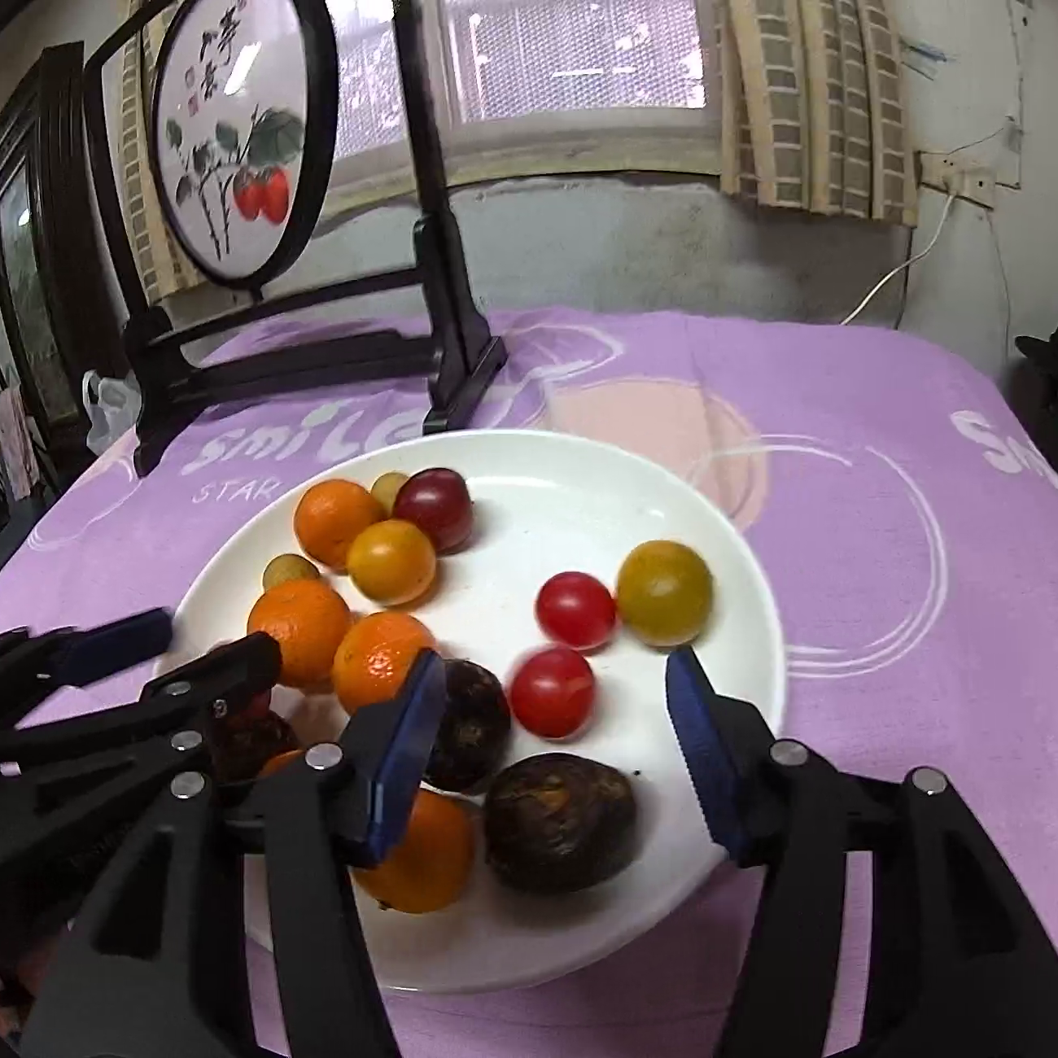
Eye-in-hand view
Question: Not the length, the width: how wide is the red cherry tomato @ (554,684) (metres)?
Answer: Around 0.027 metres across.

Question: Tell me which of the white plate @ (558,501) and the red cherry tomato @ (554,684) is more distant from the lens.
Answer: The white plate, it's more distant.

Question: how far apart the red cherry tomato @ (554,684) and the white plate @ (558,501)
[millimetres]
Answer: 114 millimetres or so.

